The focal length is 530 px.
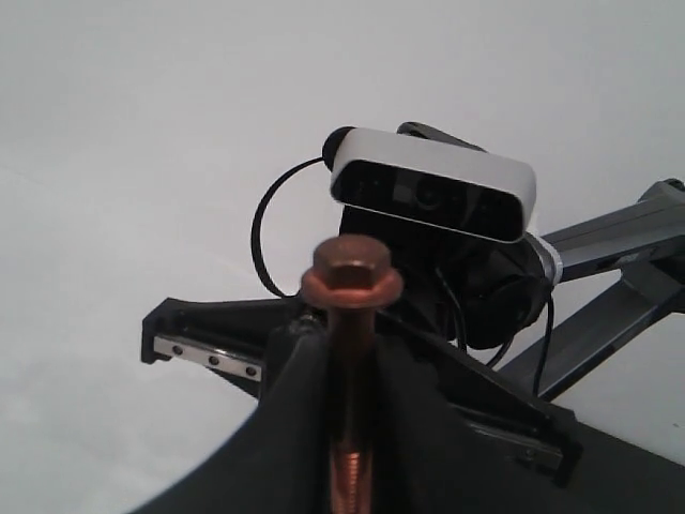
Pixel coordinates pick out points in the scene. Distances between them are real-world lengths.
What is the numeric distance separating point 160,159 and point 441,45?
1.275ft

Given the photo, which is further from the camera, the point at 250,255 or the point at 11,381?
the point at 250,255

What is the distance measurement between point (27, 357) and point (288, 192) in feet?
1.168

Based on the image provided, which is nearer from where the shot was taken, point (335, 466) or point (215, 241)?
point (335, 466)

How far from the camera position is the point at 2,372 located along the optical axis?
484 mm

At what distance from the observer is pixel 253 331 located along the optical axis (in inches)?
7.59

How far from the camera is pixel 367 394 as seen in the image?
101 millimetres

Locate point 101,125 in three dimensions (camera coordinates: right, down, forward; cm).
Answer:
(-31.5, -14.1, 69.2)

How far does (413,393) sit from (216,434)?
49.1 cm

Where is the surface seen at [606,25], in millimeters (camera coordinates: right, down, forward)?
(295, -234, 599)

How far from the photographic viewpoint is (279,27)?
626 millimetres

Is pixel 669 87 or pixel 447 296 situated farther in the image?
pixel 669 87

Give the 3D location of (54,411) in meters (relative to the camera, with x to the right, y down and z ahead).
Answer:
(-0.256, 0.157, 0.473)

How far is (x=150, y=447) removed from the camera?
19.11 inches

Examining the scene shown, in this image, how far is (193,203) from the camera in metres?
0.734

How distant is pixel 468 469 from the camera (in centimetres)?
6.8

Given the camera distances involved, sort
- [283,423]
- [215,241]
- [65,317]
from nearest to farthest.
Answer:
[283,423] → [65,317] → [215,241]

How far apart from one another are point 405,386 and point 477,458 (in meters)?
0.022

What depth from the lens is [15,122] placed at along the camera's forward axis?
69.7cm

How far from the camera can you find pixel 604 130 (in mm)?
651

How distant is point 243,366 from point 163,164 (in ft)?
1.894

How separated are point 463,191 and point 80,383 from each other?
471mm

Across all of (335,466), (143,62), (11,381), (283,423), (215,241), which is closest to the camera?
(283,423)
